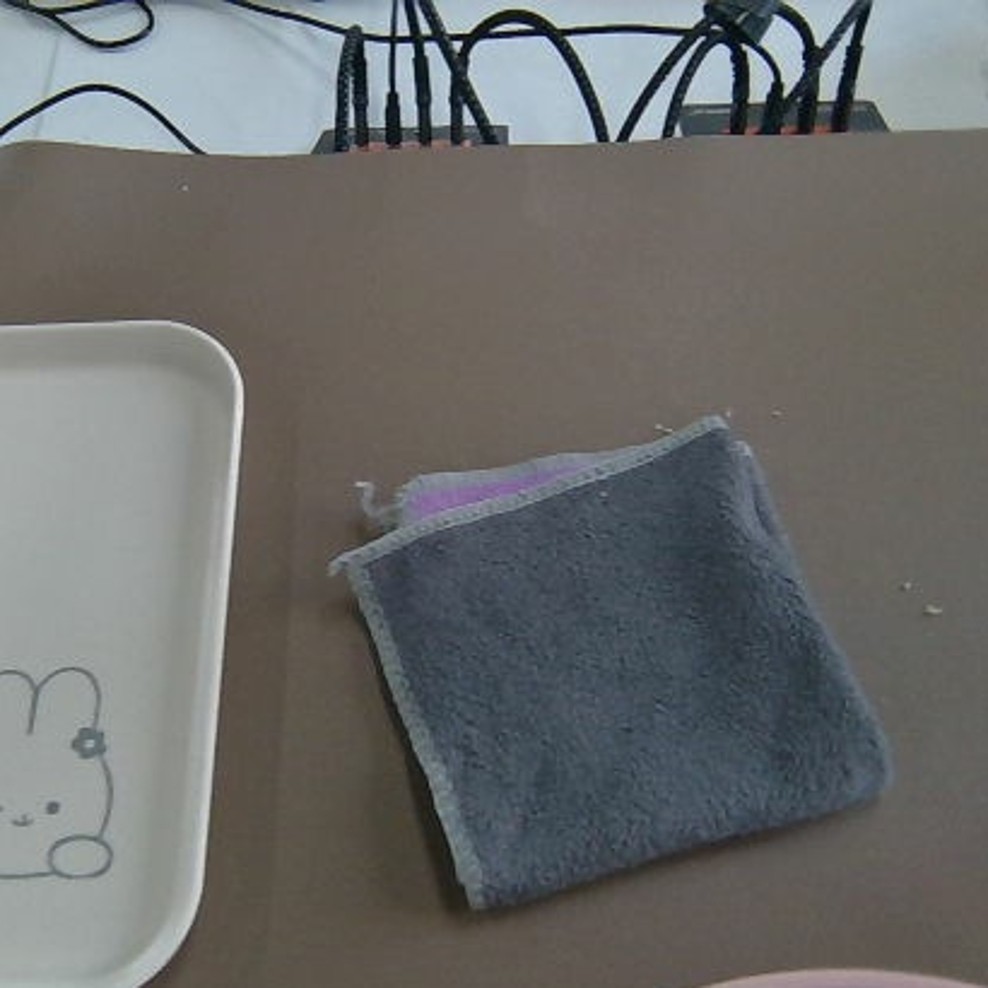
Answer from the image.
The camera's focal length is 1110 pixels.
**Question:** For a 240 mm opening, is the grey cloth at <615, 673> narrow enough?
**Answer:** Yes.

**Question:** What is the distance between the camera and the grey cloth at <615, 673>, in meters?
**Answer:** 0.321 m or so.

